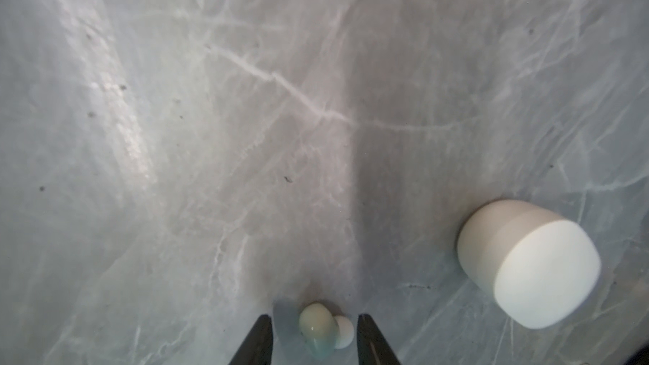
- The white charging case at pixel <526, 263>: left or right of the hand?
= right
- Camera frame question: should the TCP go up or down to point at the white charging case at pixel <526, 263>?
= up
- The gripper should point straight at the mint earbud at pixel <316, 332>. How far must it move in each in-plane direction? (in mm)
= right: 2, then down: 8
